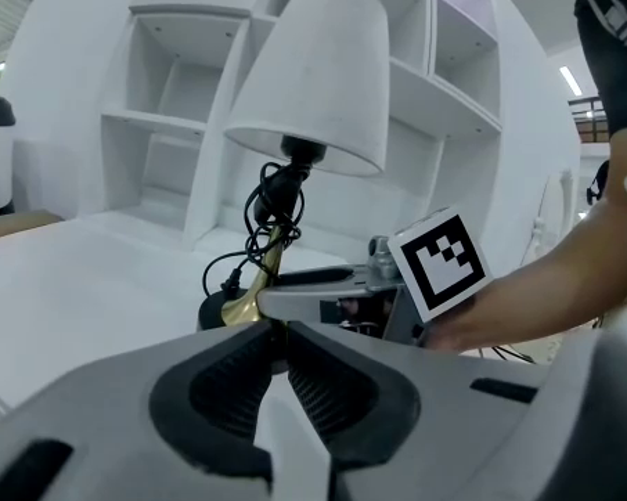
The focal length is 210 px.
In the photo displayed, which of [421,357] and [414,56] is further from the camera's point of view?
[414,56]

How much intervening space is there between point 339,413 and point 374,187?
2.221 ft

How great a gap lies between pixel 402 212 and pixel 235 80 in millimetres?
644

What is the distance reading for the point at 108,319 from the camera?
158 millimetres

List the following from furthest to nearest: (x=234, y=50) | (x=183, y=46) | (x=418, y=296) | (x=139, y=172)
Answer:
(x=139, y=172) > (x=183, y=46) > (x=234, y=50) > (x=418, y=296)

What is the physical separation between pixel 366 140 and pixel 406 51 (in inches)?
22.47

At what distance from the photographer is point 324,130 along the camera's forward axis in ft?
0.390

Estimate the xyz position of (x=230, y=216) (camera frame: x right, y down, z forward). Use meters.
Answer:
(-0.248, -0.099, 0.587)

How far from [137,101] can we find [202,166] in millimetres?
319

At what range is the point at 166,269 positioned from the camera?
0.290 metres

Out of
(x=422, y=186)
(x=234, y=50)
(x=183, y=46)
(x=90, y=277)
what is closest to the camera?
(x=90, y=277)

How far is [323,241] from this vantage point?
2.218 feet

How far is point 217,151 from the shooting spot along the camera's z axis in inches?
15.18

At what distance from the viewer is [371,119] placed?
0.432ft

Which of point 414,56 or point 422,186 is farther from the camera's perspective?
point 422,186

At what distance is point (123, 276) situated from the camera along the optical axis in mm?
226

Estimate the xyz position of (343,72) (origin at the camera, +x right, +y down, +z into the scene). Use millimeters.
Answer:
(25, -122, 116)

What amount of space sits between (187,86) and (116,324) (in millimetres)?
655

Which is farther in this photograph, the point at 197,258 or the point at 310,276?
the point at 197,258

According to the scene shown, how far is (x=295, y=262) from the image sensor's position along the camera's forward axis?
1.735 feet

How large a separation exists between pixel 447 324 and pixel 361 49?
0.744ft

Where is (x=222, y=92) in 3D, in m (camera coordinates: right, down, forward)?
(-0.161, -0.289, 0.292)

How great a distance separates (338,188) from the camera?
64.6 cm
